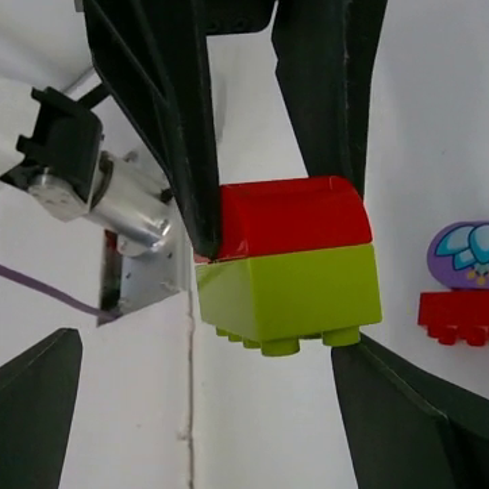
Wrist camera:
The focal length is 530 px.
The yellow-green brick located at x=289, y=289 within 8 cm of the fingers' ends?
Yes.
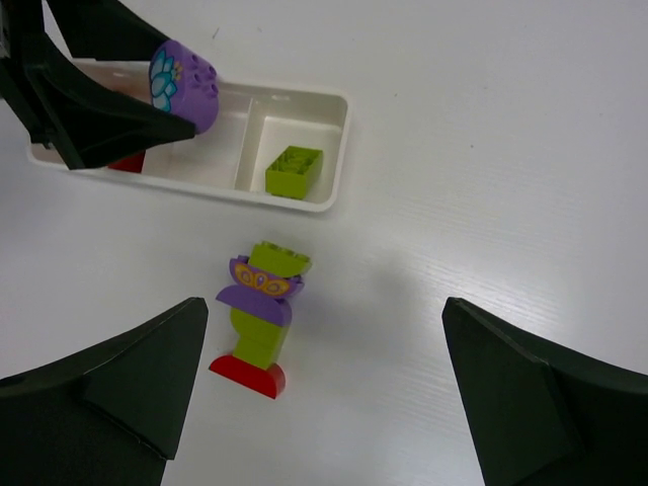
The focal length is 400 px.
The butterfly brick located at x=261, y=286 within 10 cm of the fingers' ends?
No.
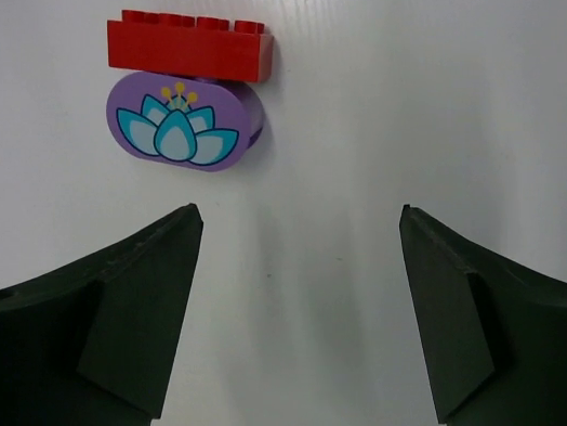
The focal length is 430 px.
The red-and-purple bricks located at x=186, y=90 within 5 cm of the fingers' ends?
No.
